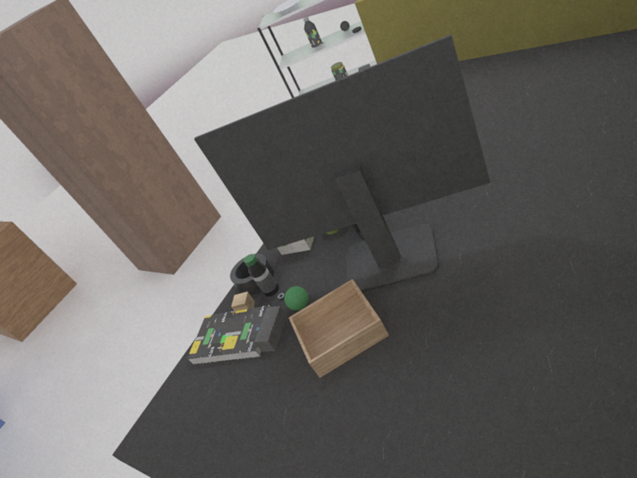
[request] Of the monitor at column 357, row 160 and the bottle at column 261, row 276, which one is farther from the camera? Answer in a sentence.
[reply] Of the pair the bottle at column 261, row 276 and the monitor at column 357, row 160, the one farther out is the bottle.
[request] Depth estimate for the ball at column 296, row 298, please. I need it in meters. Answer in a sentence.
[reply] The ball at column 296, row 298 sits 1.159 meters from the camera.
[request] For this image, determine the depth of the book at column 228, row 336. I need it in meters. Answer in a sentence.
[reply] The distance between the lens and the book at column 228, row 336 is 1.196 meters.
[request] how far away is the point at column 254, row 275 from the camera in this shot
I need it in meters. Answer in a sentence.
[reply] The point at column 254, row 275 has a depth from the camera of 1.231 meters.
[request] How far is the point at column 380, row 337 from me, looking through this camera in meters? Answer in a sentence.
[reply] The photo places the point at column 380, row 337 at a depth of 1.023 meters.
